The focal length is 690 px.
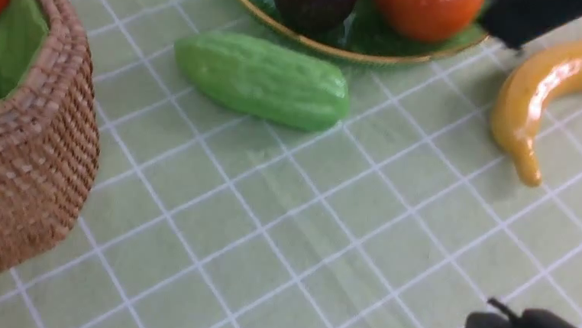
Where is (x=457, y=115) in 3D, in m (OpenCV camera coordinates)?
(0.129, -0.038, 0.550)

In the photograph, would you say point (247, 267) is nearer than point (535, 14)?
No

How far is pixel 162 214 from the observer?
44.9cm

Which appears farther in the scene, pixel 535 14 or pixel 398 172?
pixel 398 172

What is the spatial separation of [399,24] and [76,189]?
0.258m

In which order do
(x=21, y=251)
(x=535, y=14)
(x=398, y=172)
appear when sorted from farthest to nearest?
1. (x=398, y=172)
2. (x=21, y=251)
3. (x=535, y=14)

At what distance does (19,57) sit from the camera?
15.32 inches

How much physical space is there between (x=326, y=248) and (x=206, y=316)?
0.308 ft

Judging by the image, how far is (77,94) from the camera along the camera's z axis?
0.347 m

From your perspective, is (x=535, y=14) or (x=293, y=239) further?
(x=293, y=239)

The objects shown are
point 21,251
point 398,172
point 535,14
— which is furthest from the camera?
point 398,172

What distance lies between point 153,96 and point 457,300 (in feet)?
0.840

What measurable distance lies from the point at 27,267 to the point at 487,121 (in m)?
0.354

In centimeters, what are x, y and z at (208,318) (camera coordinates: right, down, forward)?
(-5.0, 9.4, 41.3)

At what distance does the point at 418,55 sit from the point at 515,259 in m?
0.163

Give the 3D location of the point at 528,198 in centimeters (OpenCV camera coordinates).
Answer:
(17.1, 2.5, 51.4)

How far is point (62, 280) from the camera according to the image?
409 millimetres

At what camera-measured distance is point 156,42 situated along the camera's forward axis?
0.535 m

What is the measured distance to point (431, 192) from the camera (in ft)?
1.647

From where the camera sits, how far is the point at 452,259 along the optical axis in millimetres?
471

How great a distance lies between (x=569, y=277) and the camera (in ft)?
1.575

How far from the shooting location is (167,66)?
0.523 meters

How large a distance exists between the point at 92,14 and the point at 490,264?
352mm
